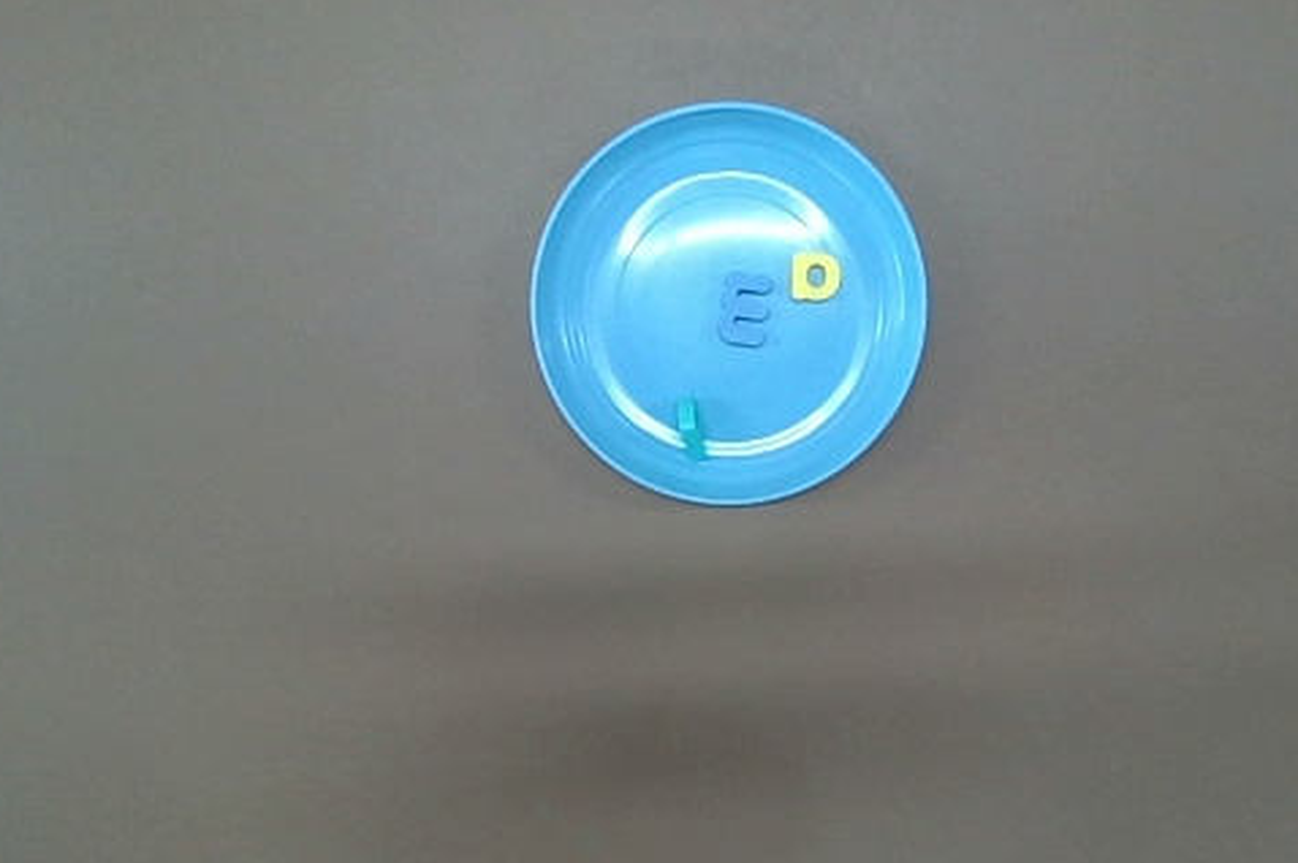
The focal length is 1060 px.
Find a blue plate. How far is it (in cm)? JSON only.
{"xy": [582, 272], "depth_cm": 53.2}
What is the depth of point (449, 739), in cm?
59.6
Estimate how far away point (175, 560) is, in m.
0.58
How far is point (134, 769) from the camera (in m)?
0.60
